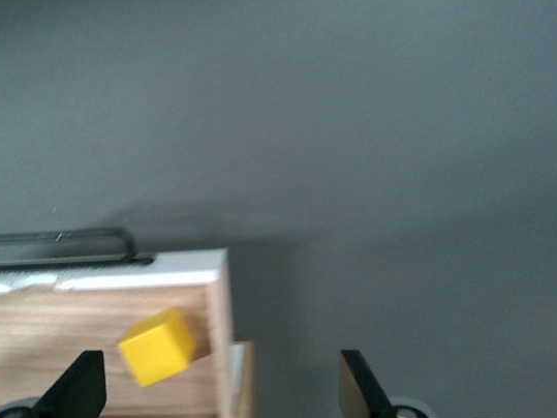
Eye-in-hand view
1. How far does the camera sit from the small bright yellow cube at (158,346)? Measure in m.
The small bright yellow cube at (158,346) sits about 0.393 m away.
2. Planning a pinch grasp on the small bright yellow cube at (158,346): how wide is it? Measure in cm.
That'd be about 6.9 cm.
